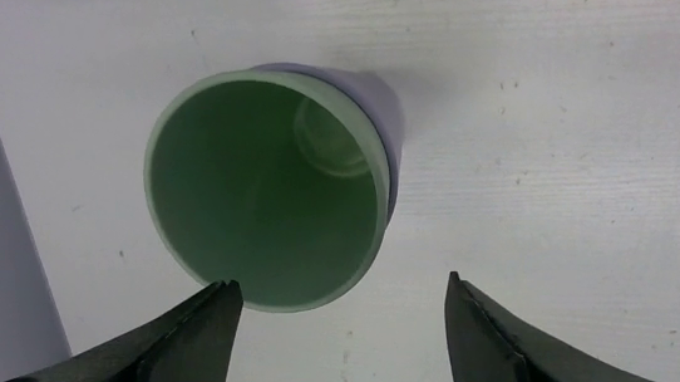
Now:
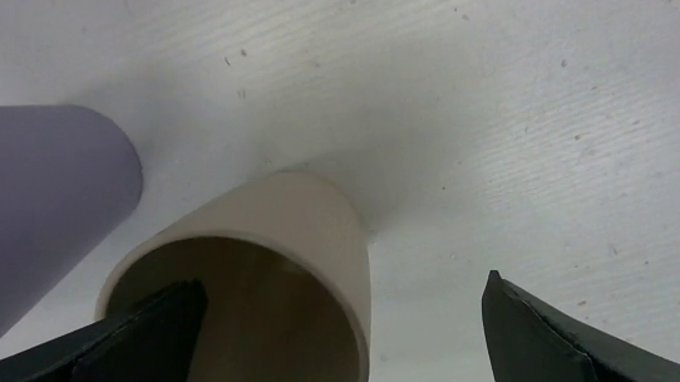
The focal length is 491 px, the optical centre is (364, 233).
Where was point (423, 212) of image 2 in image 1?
[591, 234]
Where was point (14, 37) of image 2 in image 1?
[355, 16]
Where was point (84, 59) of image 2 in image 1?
[398, 49]
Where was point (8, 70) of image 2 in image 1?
[337, 37]
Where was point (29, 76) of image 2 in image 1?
[351, 46]
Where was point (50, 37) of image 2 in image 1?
[381, 25]
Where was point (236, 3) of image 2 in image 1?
[528, 50]
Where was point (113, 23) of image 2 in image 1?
[433, 32]
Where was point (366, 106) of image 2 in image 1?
[586, 149]
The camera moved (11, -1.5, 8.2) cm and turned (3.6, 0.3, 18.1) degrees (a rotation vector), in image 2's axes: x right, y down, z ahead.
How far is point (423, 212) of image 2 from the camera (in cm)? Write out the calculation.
Match in image 1: (591, 234)
Lens distortion: small
Without the rotation = (591, 234) rotated by (-3.6, -0.3, -18.1) degrees = (581, 194)
Parallax in x = 581 - 423 = 158 px
Pixels from centre = 581 - 364 = 217 px
Depth = (focal length × move right - pixels from centre × move ahead) / parallax = (491 × 11 - 217 × 8.2) / 158 = (5401 - 1779.4) / 158 = 3621.6 / 158 = 22.9 cm
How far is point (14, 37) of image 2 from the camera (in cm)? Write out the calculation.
Match in image 1: (355, 16)
Lens distortion: small
Without the rotation = (355, 16) rotated by (-3.6, -0.3, -18.1) degrees = (292, 65)
Parallax in x = 292 - 14 = 278 px
Pixels from centre = 292 - 364 = -72 px
Depth = (focal length × move right - pixels from centre × move ahead) / parallax = (491 × 11 - (-72) × 8.2) / 278 = (5401 - (-590.4)) / 278 = 5991.4 / 278 = 21.6 cm
